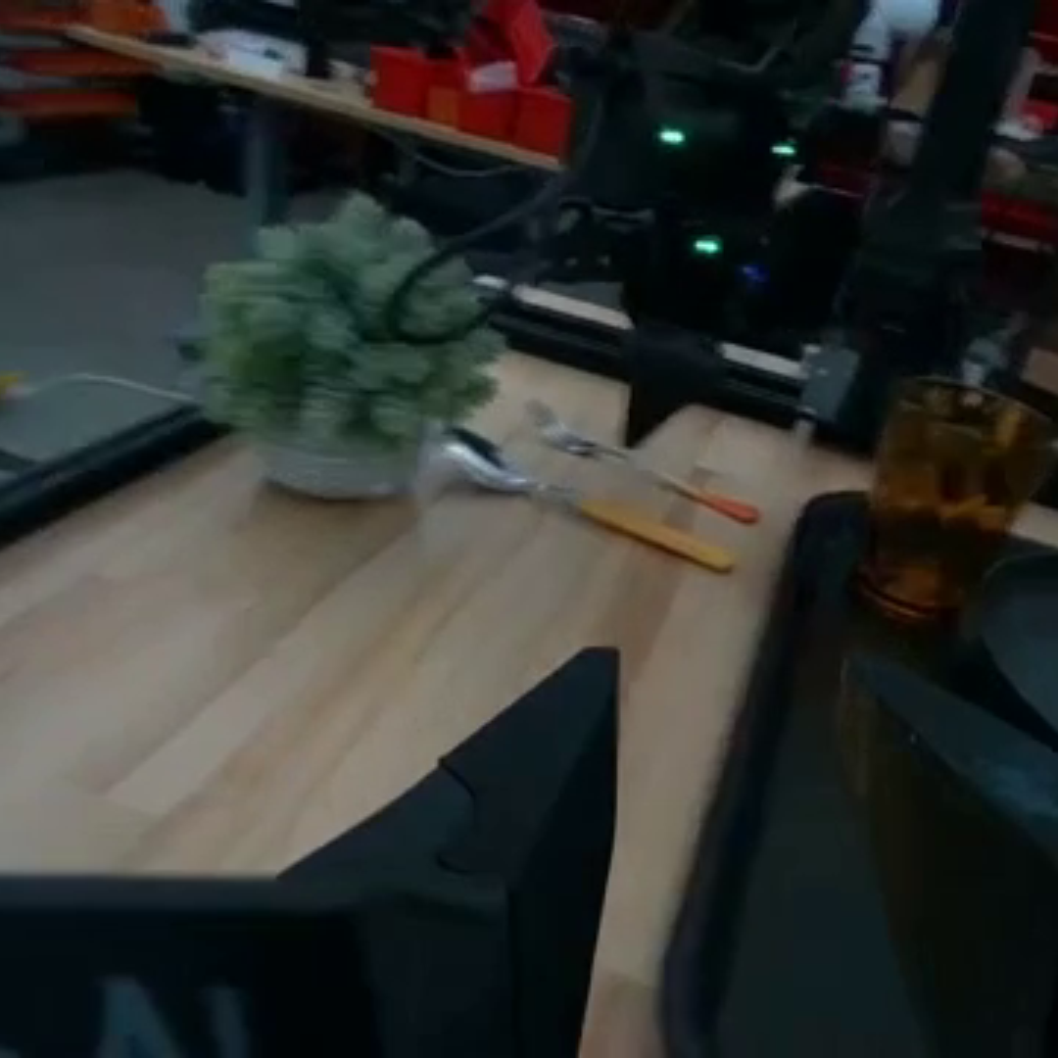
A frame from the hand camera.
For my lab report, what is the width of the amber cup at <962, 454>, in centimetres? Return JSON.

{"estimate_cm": 7.1}

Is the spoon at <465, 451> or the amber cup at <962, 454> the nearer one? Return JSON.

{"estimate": "amber cup"}

